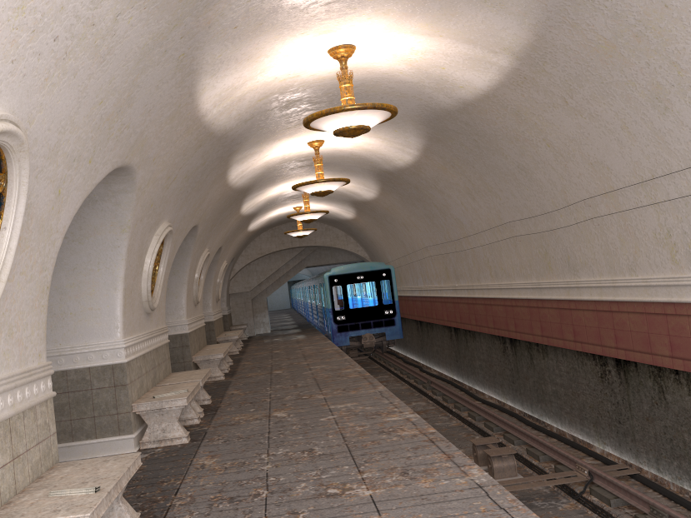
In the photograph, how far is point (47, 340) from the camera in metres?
7.99

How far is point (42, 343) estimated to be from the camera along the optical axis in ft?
17.3

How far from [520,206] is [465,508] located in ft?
21.2

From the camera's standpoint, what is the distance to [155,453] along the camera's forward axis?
7807 mm

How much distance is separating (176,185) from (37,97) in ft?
16.4

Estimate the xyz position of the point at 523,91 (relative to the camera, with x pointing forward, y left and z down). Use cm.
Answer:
(793, -189, -180)

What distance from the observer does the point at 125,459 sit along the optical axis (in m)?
5.15

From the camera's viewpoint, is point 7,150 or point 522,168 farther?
point 522,168

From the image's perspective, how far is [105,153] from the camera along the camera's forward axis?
19.1 ft

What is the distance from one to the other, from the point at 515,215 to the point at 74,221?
250 inches

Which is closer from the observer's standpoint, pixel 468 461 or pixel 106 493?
pixel 106 493

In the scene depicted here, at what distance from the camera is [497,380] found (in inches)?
556

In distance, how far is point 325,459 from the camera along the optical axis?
667cm

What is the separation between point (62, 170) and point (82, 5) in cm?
143

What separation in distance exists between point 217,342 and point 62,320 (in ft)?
41.4

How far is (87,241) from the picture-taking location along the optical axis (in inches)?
307

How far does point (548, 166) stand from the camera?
9.04 m

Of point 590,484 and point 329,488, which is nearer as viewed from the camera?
point 329,488

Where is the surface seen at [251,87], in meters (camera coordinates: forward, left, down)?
(8.01, 1.03, -1.88)

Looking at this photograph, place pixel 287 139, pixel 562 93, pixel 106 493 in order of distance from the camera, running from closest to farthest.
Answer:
pixel 106 493 < pixel 562 93 < pixel 287 139

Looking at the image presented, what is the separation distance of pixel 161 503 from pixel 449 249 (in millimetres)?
10636

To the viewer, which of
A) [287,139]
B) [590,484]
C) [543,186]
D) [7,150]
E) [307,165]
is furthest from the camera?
[307,165]

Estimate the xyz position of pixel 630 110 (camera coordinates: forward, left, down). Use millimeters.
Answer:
(6760, -2577, -1349)
